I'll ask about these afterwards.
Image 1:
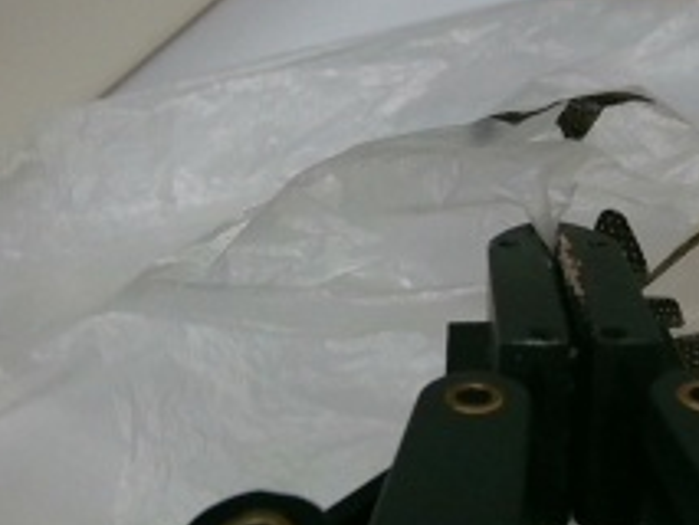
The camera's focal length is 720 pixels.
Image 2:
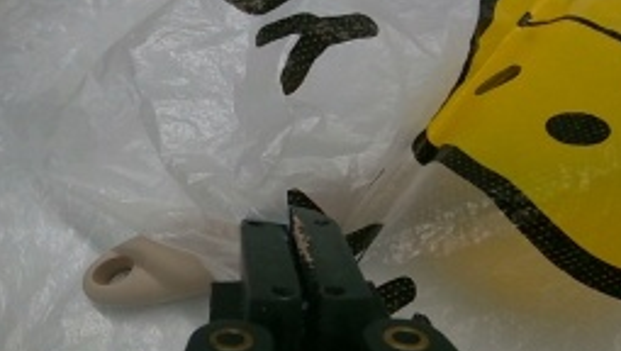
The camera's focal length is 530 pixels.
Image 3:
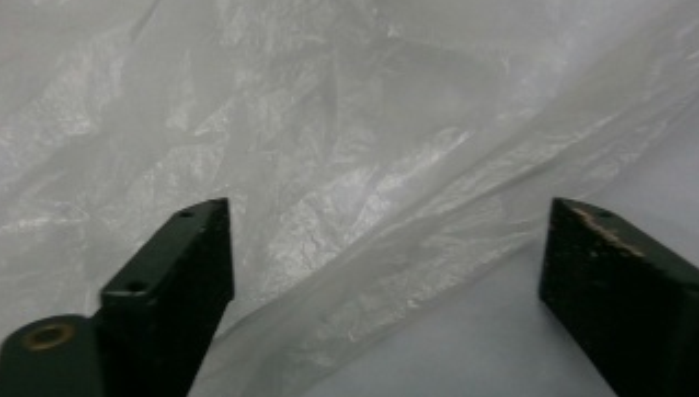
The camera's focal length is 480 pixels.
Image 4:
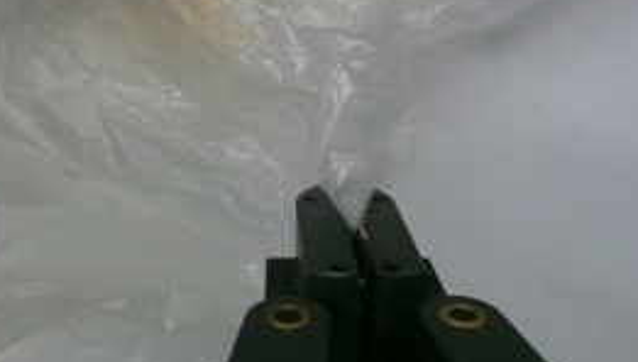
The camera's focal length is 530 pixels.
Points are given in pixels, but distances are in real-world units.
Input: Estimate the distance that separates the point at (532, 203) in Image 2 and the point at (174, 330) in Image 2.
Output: approximately 10.5cm
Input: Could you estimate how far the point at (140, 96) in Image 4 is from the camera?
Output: approximately 19.0cm
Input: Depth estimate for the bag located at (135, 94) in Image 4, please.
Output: approximately 19.1cm
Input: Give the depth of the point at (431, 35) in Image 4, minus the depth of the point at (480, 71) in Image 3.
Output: 9.4cm
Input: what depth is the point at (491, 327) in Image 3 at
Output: approximately 11.7cm
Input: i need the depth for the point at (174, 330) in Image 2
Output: approximately 14.2cm
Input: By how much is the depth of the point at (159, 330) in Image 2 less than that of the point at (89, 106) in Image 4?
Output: 4.8cm
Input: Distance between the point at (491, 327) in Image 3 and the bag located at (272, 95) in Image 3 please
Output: approximately 8.6cm
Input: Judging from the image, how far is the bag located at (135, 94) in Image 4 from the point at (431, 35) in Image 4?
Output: approximately 12.5cm
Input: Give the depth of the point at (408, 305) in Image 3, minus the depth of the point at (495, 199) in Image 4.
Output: -6.6cm
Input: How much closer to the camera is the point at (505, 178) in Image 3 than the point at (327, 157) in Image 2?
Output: 6.2cm
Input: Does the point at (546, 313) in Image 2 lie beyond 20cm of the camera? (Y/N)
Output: N
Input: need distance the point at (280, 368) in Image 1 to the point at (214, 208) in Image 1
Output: approximately 8.7cm
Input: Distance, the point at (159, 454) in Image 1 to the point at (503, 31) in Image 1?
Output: approximately 20.1cm
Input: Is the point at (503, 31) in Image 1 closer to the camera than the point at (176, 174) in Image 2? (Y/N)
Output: N
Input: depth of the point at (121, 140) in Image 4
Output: approximately 18.5cm
